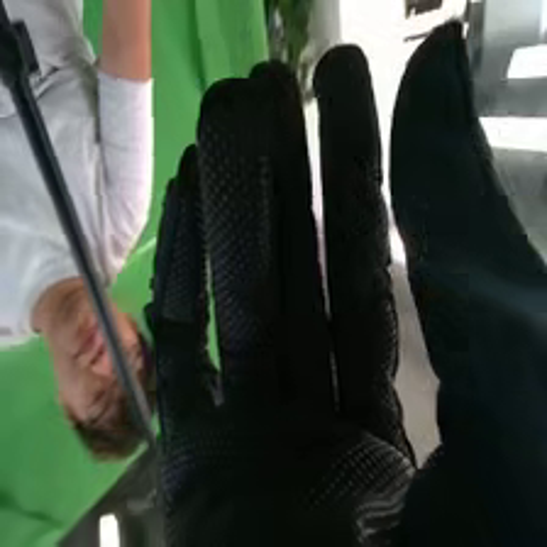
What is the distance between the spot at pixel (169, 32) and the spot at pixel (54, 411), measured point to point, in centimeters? About 104.3 centimeters
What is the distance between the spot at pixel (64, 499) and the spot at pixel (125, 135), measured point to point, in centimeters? About 116.2 centimeters
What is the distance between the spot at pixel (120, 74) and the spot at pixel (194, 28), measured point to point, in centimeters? About 82.8 centimeters
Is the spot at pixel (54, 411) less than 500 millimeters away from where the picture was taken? No
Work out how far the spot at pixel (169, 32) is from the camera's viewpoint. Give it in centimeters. About 121.6 centimeters
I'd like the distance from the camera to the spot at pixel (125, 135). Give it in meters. About 0.600 meters
